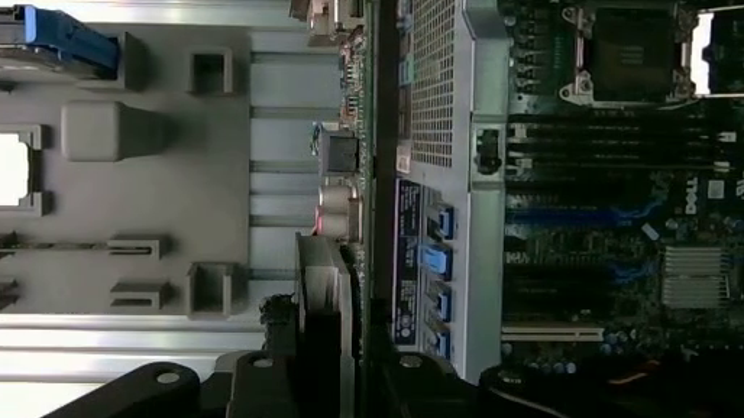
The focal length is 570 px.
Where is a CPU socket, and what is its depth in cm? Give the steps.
Pixel: (631, 45)
Edges: (575, 53), (689, 57)
Apparent span = sqrt((689 - 575)**2 + (57 - 53)**2) = 114 px
True span ~ 8.1 cm
Depth = focal length * true span / apparent span = 570 * 8.1 / 114 = 40.5 cm
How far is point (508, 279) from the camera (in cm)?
40.4
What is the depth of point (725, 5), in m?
0.40
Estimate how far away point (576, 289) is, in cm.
40.6
